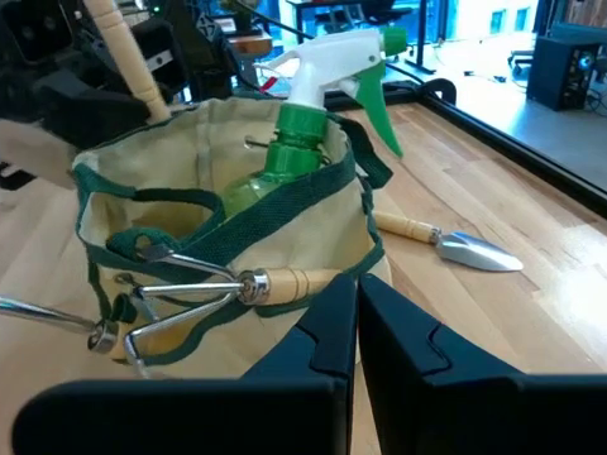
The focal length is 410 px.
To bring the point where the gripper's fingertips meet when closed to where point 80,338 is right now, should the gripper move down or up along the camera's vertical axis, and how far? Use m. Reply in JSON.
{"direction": "down", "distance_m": 0.068}

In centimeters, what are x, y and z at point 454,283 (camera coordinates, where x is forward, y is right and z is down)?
(33.8, 12.7, 4.7)

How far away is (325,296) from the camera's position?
8.9cm

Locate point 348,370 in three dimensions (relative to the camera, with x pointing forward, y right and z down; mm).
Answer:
(61, 7, 21)

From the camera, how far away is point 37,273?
406 mm

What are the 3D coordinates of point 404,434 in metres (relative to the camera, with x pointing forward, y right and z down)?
(0.065, 0.016, 0.033)

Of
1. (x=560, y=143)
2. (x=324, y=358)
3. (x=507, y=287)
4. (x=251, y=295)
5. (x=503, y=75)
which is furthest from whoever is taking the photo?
(x=503, y=75)

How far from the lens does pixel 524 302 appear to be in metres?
0.312

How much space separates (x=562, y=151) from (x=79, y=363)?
2.910 meters

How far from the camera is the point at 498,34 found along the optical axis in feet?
13.555

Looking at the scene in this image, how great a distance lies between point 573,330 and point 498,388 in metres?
0.310

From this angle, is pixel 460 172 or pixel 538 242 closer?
pixel 538 242

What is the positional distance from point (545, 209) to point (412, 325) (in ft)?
1.377

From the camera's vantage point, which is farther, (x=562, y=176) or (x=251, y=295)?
(x=562, y=176)

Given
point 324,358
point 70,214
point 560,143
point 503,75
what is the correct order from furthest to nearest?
point 503,75, point 560,143, point 70,214, point 324,358

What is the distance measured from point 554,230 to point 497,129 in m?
0.239

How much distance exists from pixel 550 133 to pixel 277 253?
3.161m

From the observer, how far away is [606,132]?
2698 mm

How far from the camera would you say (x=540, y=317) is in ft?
0.975

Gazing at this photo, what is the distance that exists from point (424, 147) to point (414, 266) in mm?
276

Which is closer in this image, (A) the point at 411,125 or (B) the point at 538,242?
(B) the point at 538,242

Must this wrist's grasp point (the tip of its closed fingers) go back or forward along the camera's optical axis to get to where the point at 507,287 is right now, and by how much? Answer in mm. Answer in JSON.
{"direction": "forward", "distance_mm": 219}

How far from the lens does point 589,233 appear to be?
375 millimetres

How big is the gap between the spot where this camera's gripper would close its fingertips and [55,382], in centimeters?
27.9

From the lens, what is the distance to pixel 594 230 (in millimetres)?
378

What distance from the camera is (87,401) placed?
36 millimetres

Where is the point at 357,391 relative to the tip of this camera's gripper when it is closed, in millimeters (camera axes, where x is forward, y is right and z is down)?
(154, 19, 87)
